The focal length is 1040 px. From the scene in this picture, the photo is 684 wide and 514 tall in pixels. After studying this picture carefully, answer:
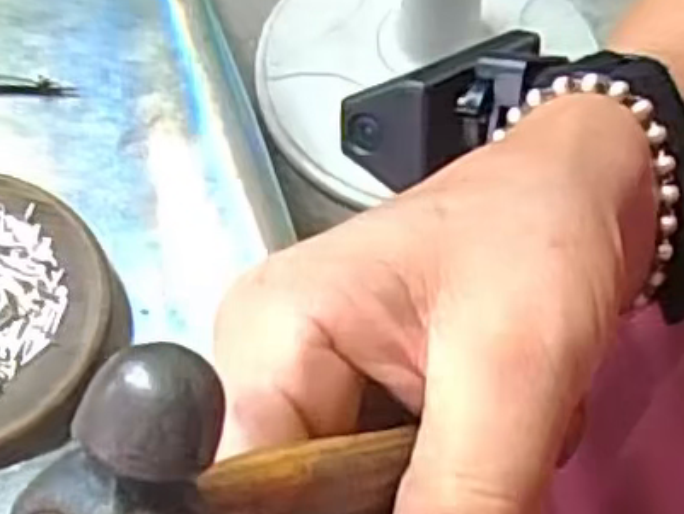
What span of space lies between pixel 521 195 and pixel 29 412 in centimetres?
19.7

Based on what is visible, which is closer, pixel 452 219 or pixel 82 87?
pixel 452 219

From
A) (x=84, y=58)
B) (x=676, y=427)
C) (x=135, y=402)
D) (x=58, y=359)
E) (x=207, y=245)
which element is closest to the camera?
(x=135, y=402)

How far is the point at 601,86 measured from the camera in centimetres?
25.2

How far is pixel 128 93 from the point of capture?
420 mm

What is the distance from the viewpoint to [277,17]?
44.86 inches

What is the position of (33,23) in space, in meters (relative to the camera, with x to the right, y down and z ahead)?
(-0.131, -0.099, 0.438)

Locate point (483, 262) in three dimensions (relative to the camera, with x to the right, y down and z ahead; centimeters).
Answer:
(2.6, 0.1, 19.1)

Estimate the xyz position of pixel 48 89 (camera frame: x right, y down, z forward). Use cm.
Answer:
(-11.8, -6.7, 41.6)

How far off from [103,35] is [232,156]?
0.266ft

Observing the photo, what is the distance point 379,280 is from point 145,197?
0.739ft

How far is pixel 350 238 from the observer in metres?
0.19

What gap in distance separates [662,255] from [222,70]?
23.4 cm

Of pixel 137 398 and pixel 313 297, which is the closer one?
pixel 137 398

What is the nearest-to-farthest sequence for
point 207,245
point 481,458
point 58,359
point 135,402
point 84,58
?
point 135,402
point 481,458
point 58,359
point 207,245
point 84,58

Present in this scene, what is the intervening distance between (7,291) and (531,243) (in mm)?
223

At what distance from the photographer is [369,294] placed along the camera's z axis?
18.7cm

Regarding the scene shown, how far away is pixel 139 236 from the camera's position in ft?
1.27

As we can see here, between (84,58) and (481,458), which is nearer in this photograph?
(481,458)

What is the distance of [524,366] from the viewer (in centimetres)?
17.9

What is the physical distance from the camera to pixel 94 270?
359 mm

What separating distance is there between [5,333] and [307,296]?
0.20 m

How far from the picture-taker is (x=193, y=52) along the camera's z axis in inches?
17.05
